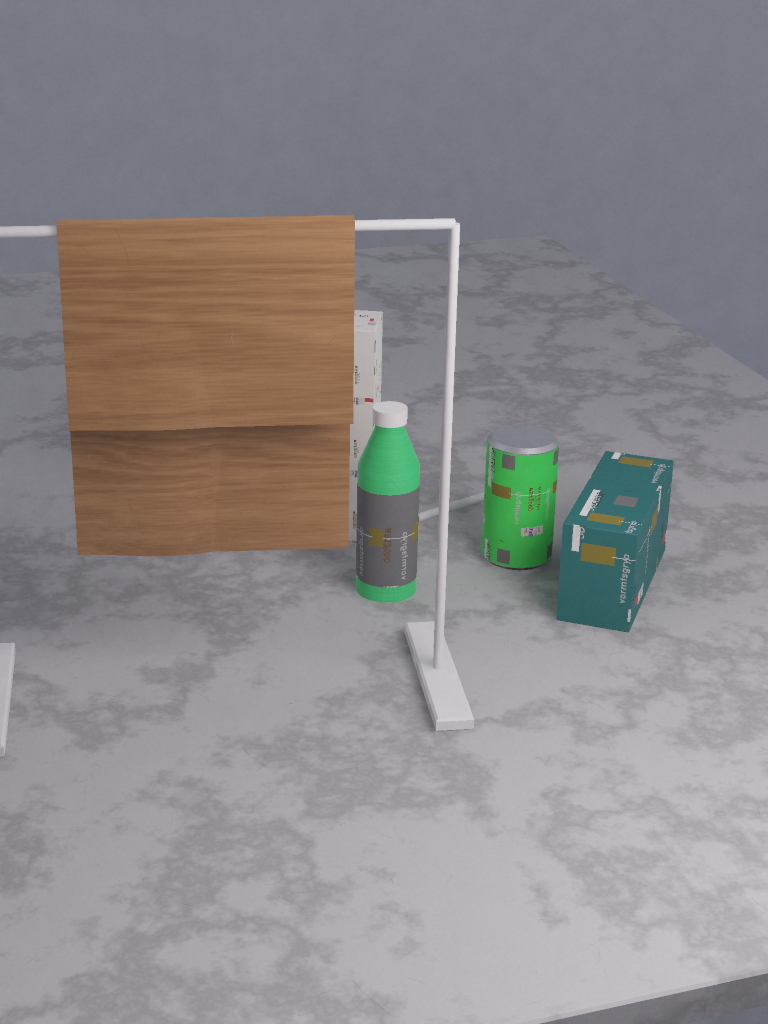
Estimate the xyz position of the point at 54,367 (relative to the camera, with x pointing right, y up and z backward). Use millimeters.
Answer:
(-395, 173, -2058)

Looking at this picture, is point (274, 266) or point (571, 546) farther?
point (571, 546)

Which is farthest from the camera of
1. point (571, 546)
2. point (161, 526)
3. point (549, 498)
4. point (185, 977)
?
point (549, 498)

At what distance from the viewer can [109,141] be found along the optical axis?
12.648ft

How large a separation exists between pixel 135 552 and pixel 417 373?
31.48 inches

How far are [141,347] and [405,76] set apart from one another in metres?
2.77

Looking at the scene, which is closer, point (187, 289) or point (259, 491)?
point (187, 289)

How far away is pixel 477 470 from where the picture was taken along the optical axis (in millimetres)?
1798

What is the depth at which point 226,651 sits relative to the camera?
1437 mm

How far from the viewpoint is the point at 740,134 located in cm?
399.3

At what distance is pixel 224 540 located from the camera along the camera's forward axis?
1334 mm

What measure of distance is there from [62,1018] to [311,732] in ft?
1.16

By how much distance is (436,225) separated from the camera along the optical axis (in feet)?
4.06

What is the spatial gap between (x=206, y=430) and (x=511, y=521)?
0.38 meters

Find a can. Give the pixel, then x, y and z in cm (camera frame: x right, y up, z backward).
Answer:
[520,496], at (12.3, 1.4, -155.1)

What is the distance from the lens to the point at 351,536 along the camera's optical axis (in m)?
1.63

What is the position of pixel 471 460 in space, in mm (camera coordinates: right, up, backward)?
(93, 55, -1822)

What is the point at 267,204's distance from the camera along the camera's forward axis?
3.95 m
